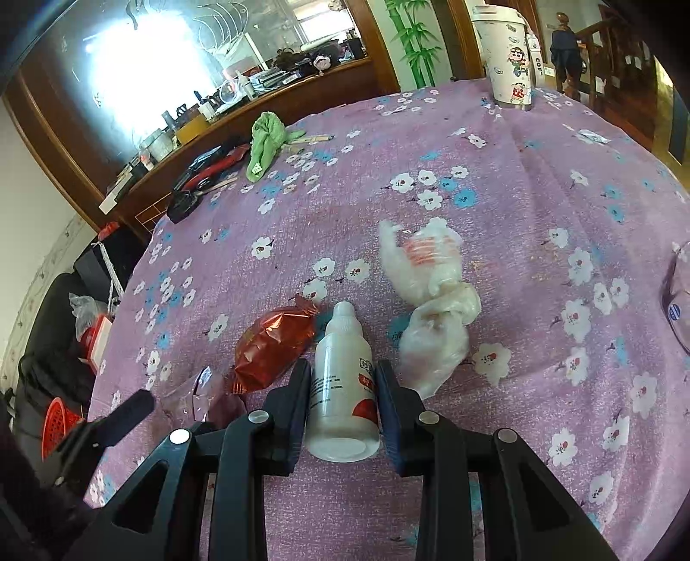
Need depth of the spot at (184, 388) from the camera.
Around 139 mm
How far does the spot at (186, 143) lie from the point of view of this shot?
Around 591 mm
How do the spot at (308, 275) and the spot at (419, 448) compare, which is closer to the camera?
The spot at (419, 448)
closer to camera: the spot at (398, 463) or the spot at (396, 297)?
The spot at (398, 463)
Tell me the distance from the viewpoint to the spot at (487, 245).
Around 166 mm
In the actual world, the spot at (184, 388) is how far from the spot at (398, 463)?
Around 137 mm
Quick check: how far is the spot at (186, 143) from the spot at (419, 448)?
Around 874 mm
